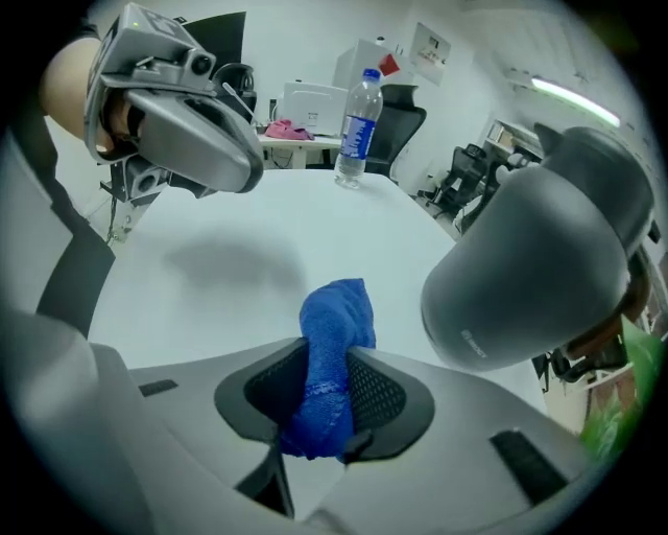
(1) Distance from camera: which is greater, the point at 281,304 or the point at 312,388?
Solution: My answer is the point at 281,304.
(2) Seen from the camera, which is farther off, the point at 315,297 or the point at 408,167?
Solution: The point at 408,167 is farther.
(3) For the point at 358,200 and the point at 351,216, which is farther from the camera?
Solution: The farther one is the point at 358,200.
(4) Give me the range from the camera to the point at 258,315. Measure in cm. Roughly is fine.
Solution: The camera is 13 centimetres from the point at 258,315.
